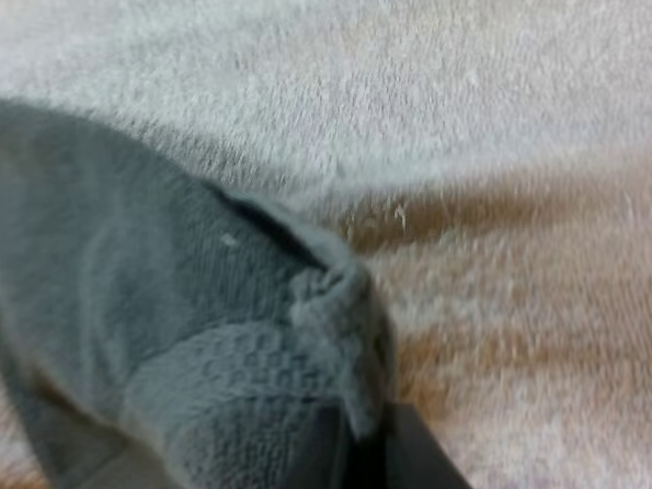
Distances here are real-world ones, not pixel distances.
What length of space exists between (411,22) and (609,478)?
0.650 ft

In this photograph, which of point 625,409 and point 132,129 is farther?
point 132,129

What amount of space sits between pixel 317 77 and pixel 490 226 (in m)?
0.104

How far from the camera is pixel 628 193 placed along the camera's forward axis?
0.250m

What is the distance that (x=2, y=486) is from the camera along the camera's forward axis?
1.116 feet

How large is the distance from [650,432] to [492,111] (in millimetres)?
135

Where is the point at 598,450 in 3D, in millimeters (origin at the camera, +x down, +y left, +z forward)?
(75, -100, 244)

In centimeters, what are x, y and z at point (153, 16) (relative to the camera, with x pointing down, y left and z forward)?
(-11.5, 8.7, 34.2)

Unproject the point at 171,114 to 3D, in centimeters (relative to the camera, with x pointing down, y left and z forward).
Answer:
(-6.4, 7.6, 33.1)

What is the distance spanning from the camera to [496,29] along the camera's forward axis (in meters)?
0.275

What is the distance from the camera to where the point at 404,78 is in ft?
0.946

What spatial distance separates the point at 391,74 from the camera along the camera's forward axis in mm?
291

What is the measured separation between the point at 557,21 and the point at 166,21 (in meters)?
0.187

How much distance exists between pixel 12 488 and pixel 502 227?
272 mm

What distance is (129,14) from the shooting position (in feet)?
1.140

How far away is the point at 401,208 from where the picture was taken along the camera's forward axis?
28.2 cm

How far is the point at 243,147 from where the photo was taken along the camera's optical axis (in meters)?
0.315

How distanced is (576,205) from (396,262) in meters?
0.074

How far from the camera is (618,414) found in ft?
0.799

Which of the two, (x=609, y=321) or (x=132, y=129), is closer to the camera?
(x=609, y=321)
